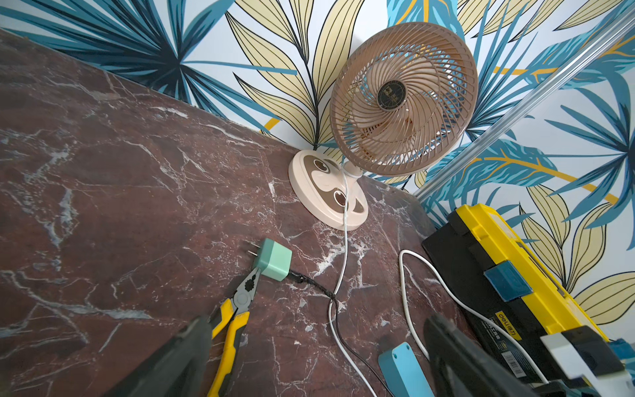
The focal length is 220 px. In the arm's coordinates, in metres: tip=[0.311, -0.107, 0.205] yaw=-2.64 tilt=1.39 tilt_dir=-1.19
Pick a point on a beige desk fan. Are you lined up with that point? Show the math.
Beige desk fan: at (406, 83)
Where the gripper would land if it went straight down: below the picture
Offset right in the picture: about 0.117 m
Offset up in the picture: about 0.346 m
Picture right, in the arm's axes = (cos(yaw), sin(yaw)) = (cos(-2.64), sin(-2.64)) = (-0.877, -0.481)
Picture up, in the arm's axes = (-sin(yaw), cos(yaw)) = (0.481, -0.877)
Move = offset right * picture right + offset up * picture up = 0.117 * (-0.877, -0.481) + 0.346 * (0.481, -0.877) = (0.064, -0.360) m
Target = tip + move = (0.311, -0.107) + (0.064, -0.360) = (0.375, -0.467) m
Distance to move = sqrt(0.064^2 + (-0.360)^2) = 0.366 m
Lined up (within 0.02 m)? 0.366 >= 0.02, so no
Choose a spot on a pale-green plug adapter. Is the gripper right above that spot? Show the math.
Pale-green plug adapter: at (272, 259)
Where the gripper would land if it went straight down: below the picture
Offset right in the picture: about 0.036 m
Offset up in the picture: about 0.141 m
Picture right, in the arm's axes = (cos(yaw), sin(yaw)) = (cos(-2.64), sin(-2.64)) = (-0.877, -0.481)
Picture up, in the arm's axes = (-sin(yaw), cos(yaw)) = (0.481, -0.877)
Move = offset right * picture right + offset up * picture up = 0.036 * (-0.877, -0.481) + 0.141 * (0.481, -0.877) = (0.036, -0.141) m
Target = tip + move = (0.311, -0.107) + (0.036, -0.141) = (0.347, -0.248) m
Distance to move = sqrt(0.036^2 + (-0.141)^2) = 0.146 m
Lined up (within 0.02 m)? 0.146 >= 0.02, so no
